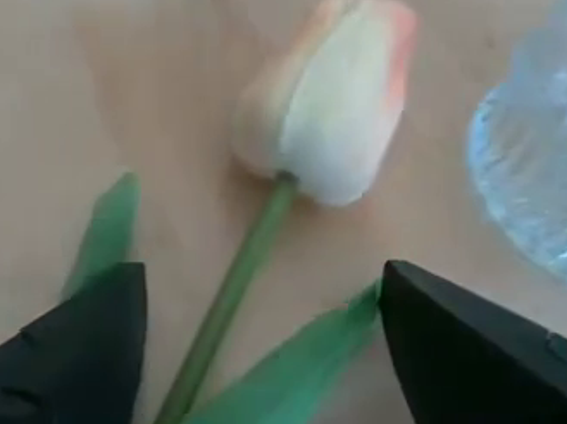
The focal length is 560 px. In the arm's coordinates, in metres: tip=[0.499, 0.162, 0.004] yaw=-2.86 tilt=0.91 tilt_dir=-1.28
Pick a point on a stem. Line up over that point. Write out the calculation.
Stem: pixel (250, 257)
Going straight down, the gripper lands at: (258, 311)
Gap right in the picture: about -0.001 m
Gap up in the picture: about 0.011 m
Picture right, in the arm's axes = (cos(yaw), sin(yaw)) = (cos(-2.86), sin(-2.86)) = (-0.961, -0.278)
Picture up, in the arm's axes = (-sin(yaw), cos(yaw)) = (0.278, -0.961)
Move = gap right * picture right + gap up * picture up = -0.001 * (-0.961, -0.278) + 0.011 * (0.278, -0.961) = (0.004, -0.010) m
Goal = tip + move = (0.499, 0.162) + (0.004, -0.010) = (0.503, 0.152) m
Distance to move = sqrt(0.004^2 + (-0.010)^2) = 0.011 m
Already lined up (within 0.02 m)? 0.011 < 0.02, so yes
